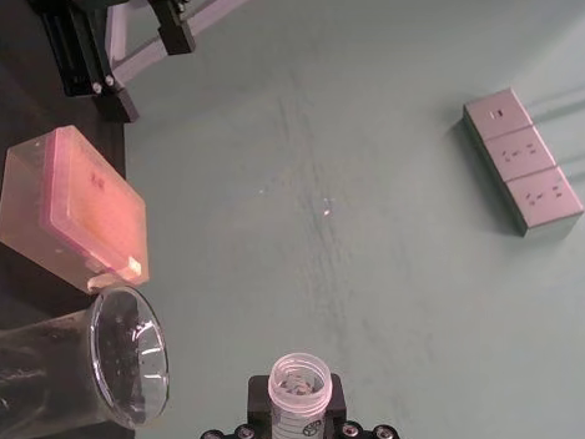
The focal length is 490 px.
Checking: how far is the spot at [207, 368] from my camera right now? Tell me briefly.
The spot at [207, 368] sits about 80.5 cm away.
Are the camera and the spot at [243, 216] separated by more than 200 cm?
Nope
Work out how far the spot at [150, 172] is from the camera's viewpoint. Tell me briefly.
About 101.6 cm.
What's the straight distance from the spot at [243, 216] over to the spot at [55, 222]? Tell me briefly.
I get 60.5 cm.
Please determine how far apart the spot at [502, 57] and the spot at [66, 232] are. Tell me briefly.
I'd say 88.9 cm.
